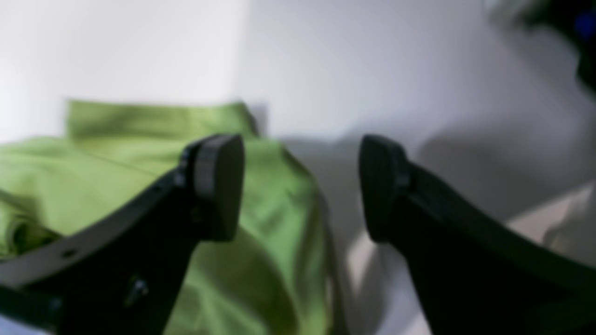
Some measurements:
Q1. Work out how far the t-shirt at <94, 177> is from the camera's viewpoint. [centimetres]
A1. roughly 17.8 cm

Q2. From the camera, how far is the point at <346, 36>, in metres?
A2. roughly 0.183 m

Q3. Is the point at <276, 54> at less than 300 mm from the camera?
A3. yes

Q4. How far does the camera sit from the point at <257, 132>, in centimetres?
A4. roughly 18.0 cm

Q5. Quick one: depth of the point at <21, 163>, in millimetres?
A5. roughly 187 mm

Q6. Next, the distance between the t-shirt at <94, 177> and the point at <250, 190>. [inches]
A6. roughly 4.4 in

